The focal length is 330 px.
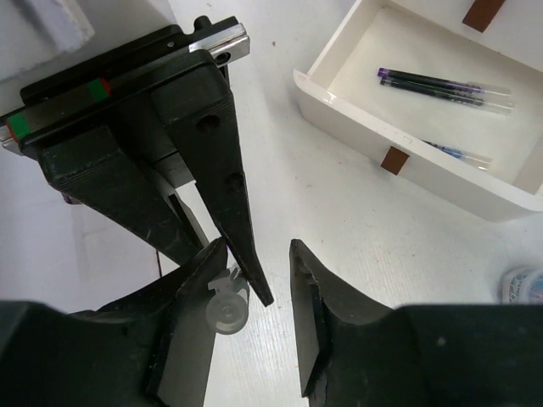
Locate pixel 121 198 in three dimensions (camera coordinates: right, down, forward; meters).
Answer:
(-0.049, -0.003, 0.108)

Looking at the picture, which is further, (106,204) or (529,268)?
(529,268)

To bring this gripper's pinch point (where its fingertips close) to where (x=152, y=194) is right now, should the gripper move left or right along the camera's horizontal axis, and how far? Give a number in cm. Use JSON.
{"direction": "left", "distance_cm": 3.5}

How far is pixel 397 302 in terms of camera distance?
0.357m

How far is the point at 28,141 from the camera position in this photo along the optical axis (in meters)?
0.090

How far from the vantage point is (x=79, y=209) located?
44.9cm

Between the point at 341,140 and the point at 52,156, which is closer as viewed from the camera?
the point at 52,156

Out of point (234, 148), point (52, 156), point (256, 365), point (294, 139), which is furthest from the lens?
point (294, 139)

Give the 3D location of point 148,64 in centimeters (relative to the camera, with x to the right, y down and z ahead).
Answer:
(-3.7, -4.4, 10.0)

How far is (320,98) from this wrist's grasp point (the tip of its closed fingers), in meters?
0.228

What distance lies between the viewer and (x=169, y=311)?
71mm

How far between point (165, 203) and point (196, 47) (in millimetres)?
54

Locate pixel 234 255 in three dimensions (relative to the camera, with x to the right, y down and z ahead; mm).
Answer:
(-17, 21, 150)

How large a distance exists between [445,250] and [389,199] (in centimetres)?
8.0

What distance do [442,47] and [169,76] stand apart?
0.399 m

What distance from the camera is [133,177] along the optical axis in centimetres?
10.3

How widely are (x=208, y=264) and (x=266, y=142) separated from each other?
322 mm

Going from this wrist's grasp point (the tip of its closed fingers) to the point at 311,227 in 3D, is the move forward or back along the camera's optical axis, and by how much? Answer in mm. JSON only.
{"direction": "forward", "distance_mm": 238}

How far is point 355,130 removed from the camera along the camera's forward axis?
1.122ft

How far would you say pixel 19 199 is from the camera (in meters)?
0.471

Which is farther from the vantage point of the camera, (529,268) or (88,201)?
(529,268)

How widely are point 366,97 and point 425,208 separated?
149mm

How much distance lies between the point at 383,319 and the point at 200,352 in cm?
7.3

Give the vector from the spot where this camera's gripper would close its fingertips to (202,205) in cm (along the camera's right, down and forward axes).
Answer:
(-8.1, -2.0, 26.8)

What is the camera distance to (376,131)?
1.036 feet

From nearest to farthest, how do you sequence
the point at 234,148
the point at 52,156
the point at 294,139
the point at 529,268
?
the point at 52,156 < the point at 234,148 < the point at 529,268 < the point at 294,139

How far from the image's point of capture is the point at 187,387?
0.274 feet
